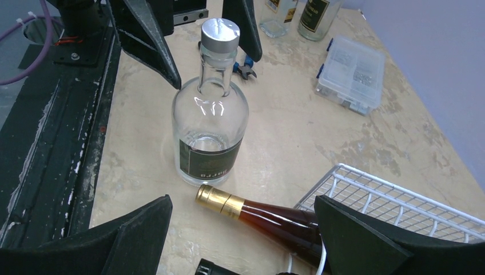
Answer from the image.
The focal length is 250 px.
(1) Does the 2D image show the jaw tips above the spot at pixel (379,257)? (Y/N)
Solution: Y
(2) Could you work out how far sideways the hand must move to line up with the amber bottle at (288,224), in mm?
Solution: right: 55
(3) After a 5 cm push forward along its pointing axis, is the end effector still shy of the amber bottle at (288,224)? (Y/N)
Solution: Y
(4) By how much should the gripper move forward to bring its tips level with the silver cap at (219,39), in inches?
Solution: 4.7
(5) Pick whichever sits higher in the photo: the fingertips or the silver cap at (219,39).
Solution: the silver cap at (219,39)
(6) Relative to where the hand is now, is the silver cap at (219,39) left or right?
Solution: left
